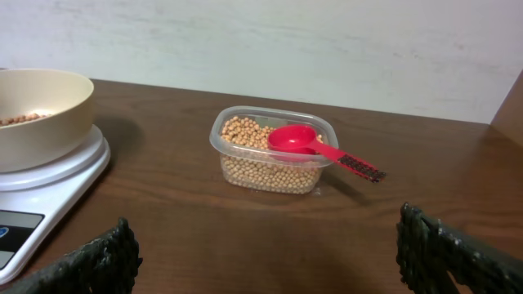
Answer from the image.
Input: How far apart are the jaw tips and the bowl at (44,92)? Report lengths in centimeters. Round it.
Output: 40 cm
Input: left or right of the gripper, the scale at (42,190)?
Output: left
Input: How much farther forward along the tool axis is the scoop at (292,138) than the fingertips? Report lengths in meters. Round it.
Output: 0.24 m
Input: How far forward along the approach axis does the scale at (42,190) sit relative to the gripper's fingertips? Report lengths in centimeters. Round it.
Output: 16 cm
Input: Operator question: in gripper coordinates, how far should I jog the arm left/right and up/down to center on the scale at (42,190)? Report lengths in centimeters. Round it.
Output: left by 23 cm; down by 9 cm
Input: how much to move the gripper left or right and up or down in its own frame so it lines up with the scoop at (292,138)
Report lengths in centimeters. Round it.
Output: right by 4 cm; down by 6 cm
